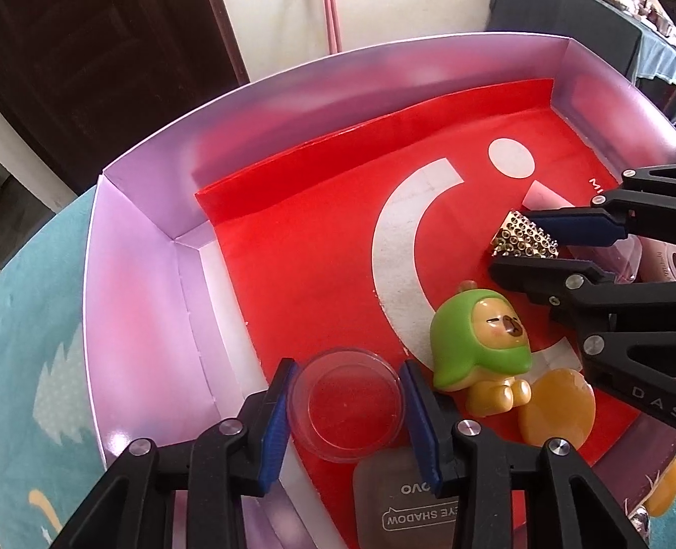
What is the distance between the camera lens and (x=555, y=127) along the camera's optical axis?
0.164m

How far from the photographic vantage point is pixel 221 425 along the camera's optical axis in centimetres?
7.4

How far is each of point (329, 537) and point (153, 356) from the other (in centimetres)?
10.3

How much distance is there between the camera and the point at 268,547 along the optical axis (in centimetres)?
8.7

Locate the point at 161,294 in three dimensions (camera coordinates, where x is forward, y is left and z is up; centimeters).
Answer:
(12.8, 8.3, -0.8)

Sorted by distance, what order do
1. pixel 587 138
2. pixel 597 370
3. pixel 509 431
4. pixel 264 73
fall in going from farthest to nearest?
pixel 264 73
pixel 587 138
pixel 509 431
pixel 597 370

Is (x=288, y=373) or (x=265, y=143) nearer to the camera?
(x=288, y=373)

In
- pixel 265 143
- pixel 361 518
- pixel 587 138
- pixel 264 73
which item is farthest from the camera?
pixel 264 73

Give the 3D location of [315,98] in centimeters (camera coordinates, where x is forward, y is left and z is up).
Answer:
(12.7, 1.1, 8.1)

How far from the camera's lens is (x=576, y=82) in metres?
0.146

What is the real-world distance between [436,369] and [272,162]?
0.379ft

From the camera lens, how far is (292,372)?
104 mm

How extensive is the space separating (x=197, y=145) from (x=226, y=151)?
15 mm

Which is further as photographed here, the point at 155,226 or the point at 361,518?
the point at 155,226

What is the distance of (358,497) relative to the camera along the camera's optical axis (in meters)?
0.087

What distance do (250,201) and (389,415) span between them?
11.9cm

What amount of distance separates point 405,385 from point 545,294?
65 mm

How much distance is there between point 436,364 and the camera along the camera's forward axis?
0.100 metres

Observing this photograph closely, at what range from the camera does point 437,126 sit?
0.161 m

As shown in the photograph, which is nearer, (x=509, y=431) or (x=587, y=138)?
(x=509, y=431)

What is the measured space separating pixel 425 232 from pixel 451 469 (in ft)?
0.359

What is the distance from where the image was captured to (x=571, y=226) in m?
0.110

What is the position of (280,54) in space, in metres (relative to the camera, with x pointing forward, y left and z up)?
(0.880, 0.205, 0.774)
